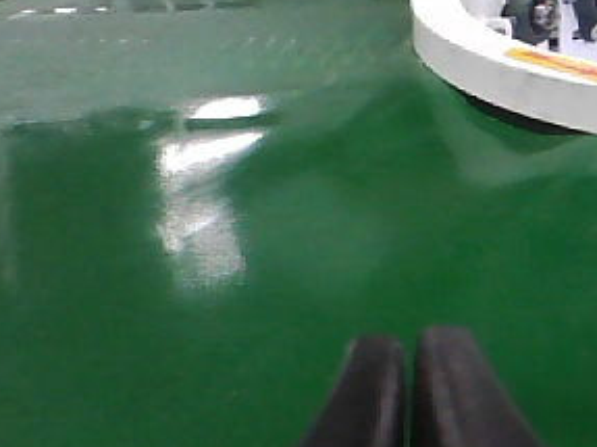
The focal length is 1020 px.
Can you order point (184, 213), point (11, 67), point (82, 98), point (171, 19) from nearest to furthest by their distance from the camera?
point (184, 213), point (82, 98), point (11, 67), point (171, 19)

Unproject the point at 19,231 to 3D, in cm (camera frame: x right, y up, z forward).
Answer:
(-14.7, -0.4, 57.0)

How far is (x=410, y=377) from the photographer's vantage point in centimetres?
11.3

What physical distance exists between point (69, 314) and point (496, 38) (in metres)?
0.35

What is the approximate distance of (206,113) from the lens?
71.6 centimetres

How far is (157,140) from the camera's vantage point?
2.226 ft

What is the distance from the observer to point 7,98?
783 mm

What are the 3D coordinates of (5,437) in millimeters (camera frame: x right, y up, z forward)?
(-108, -79, 407)

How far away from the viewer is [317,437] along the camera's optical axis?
94 mm

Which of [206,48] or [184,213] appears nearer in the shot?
[184,213]

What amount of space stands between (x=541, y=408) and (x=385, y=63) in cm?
43.5

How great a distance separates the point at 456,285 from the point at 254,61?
1.281ft

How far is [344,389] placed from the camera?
102 mm

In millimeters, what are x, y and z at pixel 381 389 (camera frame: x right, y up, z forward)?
(8, -17, 104)

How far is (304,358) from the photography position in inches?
17.12

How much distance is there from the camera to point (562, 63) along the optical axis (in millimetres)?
627

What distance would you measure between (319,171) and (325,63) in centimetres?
20.5

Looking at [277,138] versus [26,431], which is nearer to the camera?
[26,431]

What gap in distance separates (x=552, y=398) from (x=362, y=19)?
0.57 m

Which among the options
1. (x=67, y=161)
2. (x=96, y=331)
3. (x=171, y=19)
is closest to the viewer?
(x=96, y=331)

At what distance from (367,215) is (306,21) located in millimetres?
402

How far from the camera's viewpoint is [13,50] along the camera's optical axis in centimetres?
90.0

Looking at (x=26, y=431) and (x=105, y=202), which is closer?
(x=26, y=431)
